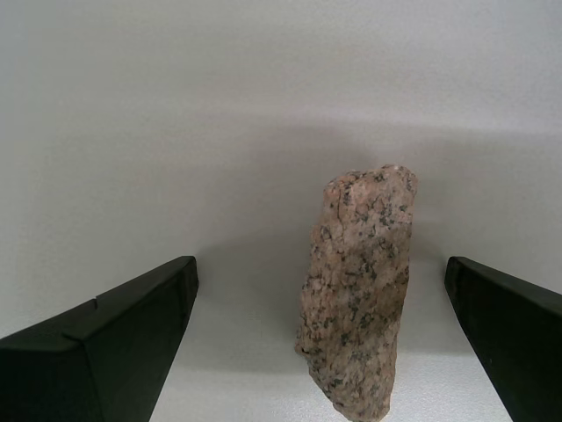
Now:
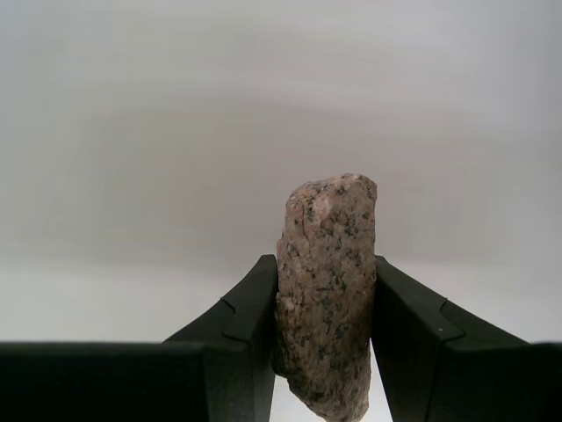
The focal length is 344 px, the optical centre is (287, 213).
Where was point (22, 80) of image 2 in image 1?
out of view
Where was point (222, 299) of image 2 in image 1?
on the gripper
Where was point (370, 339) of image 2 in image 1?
on the gripper
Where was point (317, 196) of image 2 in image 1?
moved
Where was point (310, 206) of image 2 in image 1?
moved
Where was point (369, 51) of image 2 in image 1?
out of view
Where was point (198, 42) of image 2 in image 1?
out of view
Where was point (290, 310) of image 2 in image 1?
moved
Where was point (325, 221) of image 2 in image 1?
moved
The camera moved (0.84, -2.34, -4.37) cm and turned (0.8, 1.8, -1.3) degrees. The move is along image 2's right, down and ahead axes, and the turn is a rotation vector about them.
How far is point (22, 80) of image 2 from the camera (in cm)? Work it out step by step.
In image 1: out of view, so can't triangulate
Depth by eye ~ 16.7 cm
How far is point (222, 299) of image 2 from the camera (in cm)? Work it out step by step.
In image 1: it moves with the camera, so can't triangulate
Depth by eye ~ 7.4 cm
